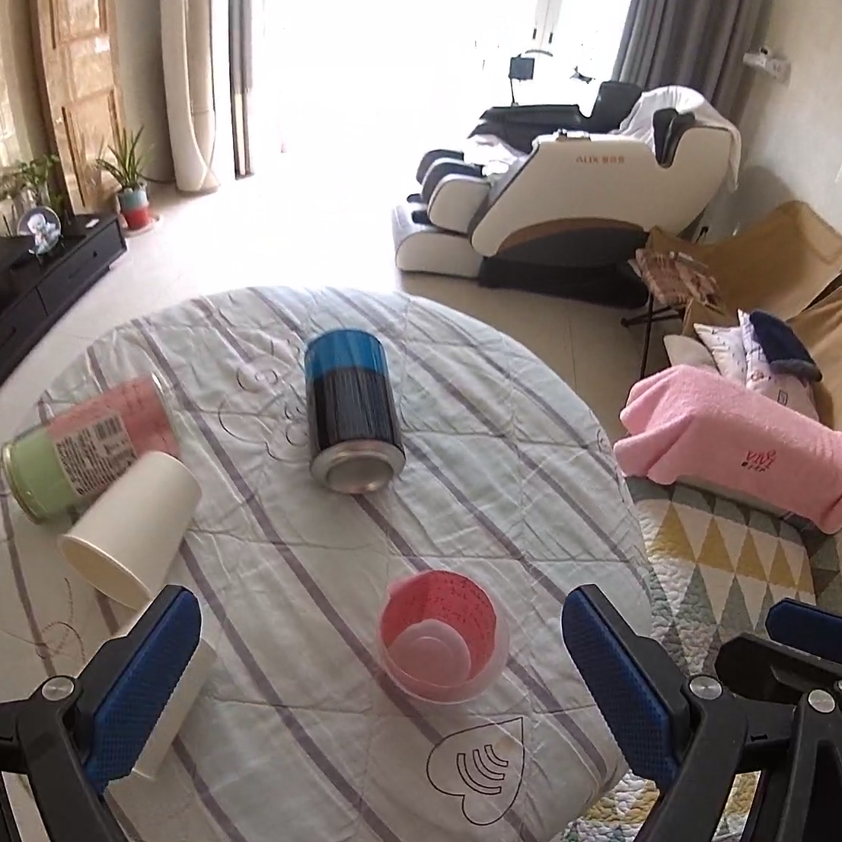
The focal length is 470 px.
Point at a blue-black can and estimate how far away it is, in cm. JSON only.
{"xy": [355, 414], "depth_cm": 30.2}
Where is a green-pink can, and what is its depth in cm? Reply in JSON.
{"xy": [92, 444], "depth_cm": 27.3}
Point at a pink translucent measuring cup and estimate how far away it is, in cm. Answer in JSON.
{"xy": [440, 639], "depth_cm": 27.2}
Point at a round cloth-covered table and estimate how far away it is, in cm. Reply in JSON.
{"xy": [526, 444], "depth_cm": 37.0}
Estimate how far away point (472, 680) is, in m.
0.217
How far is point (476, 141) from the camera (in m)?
1.657
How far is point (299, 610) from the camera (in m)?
0.278
